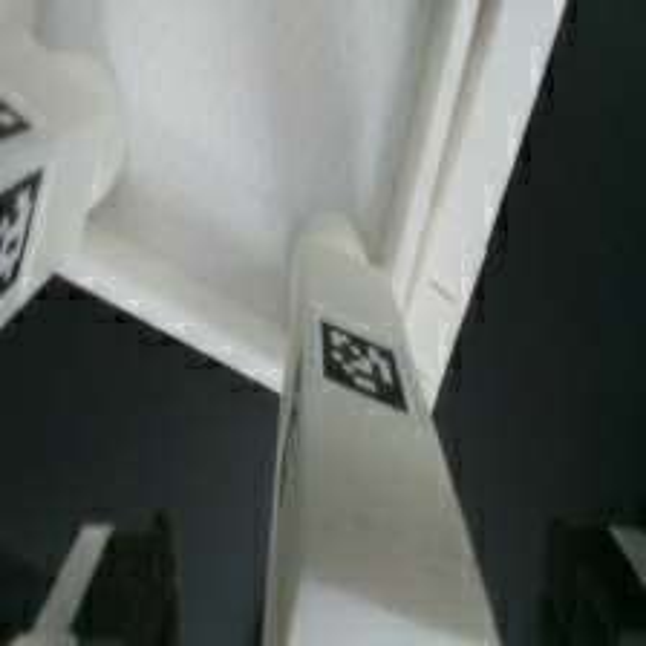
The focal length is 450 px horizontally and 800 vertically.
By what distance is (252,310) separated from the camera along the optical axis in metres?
0.199

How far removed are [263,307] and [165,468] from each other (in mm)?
64

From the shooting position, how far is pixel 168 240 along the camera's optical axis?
0.625 feet

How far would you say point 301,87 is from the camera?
0.602 ft

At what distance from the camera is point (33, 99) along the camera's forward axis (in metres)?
0.122

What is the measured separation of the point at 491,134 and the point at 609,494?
0.473 feet

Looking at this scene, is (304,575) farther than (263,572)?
No

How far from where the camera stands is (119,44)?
17.5 centimetres

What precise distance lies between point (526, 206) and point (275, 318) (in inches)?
4.53

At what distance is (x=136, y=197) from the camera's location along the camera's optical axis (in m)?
0.186

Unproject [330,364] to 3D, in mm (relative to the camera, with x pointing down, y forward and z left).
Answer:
(6, 105, -1)

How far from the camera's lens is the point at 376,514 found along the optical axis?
7.7 centimetres

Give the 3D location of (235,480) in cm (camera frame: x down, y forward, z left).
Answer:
(4.3, 21.6, 4.4)

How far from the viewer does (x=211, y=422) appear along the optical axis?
0.210 meters

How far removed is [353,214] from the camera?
195mm

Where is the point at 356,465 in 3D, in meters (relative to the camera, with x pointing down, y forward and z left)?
(0.015, 0.084, -0.005)

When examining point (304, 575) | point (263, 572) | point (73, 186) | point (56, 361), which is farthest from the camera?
point (263, 572)

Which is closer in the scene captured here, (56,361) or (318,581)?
(318,581)

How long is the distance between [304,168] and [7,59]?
102 millimetres

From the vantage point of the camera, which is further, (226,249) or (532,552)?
(532,552)

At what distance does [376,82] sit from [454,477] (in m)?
0.115

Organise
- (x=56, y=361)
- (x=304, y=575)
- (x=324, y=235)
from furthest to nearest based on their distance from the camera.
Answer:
1. (x=56, y=361)
2. (x=324, y=235)
3. (x=304, y=575)
